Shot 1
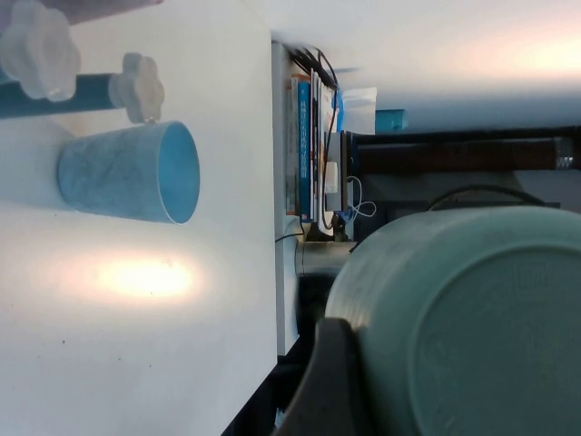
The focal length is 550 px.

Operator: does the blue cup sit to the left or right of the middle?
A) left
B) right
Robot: A
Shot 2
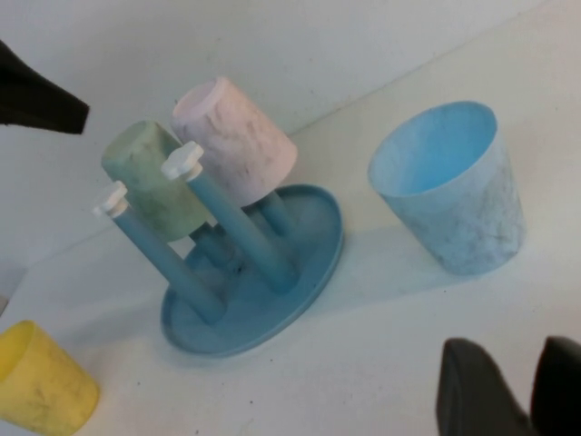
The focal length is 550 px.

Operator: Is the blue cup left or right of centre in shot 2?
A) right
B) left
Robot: A
